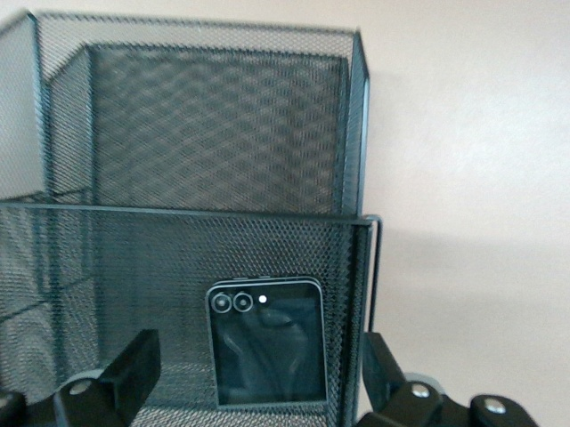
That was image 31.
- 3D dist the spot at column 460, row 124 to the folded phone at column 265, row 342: 0.275 m
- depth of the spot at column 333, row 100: 0.329 m
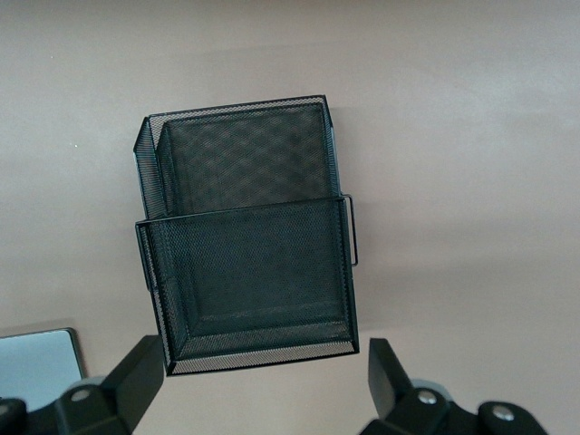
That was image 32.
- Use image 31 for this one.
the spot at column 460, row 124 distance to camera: 0.334 m
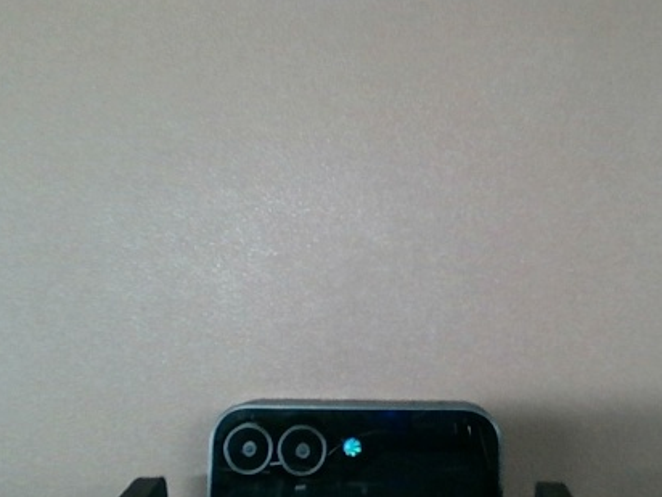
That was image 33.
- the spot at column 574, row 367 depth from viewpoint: 0.161 m
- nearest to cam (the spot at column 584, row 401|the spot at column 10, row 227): The spot at column 584, row 401
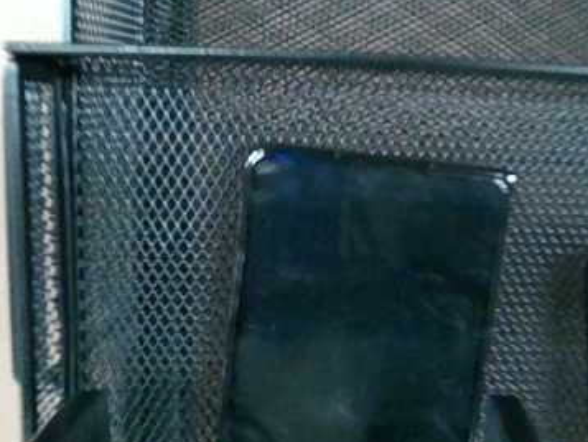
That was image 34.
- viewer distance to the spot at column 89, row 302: 0.196 m
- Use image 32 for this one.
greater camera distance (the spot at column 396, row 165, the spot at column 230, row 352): The spot at column 396, row 165
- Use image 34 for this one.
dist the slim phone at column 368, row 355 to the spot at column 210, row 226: 0.064 m
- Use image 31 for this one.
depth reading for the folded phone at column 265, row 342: 0.214 m
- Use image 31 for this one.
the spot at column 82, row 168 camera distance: 0.320 m
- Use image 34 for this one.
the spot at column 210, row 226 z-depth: 0.203 m
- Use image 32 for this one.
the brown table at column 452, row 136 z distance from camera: 0.549 m
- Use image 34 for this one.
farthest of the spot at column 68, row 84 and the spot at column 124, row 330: The spot at column 124, row 330
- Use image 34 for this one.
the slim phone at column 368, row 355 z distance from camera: 0.177 m
